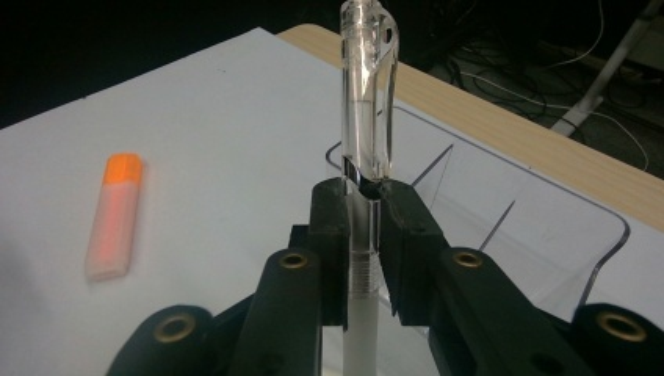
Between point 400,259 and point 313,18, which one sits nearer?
point 400,259

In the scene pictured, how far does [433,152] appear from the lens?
0.634 feet

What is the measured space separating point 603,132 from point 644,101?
0.363 metres

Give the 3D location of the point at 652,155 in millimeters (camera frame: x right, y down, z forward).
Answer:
(1229, -120, 1296)

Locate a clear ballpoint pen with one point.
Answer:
(368, 94)

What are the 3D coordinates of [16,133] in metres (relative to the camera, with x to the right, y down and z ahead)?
(-0.313, -0.053, 0.336)

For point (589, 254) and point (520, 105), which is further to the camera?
point (520, 105)

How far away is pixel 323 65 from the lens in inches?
16.73

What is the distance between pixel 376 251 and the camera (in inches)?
3.59

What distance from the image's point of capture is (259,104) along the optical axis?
0.370 m

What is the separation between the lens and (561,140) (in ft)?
1.216

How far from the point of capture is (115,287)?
0.762 ft

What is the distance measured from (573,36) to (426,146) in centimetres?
190.4

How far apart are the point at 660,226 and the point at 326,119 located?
31.5cm

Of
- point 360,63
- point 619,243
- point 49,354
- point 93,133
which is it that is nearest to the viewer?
point 360,63

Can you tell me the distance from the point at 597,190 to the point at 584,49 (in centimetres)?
172.0

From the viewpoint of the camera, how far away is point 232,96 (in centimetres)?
37.9

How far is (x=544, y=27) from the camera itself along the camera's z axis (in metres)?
1.356
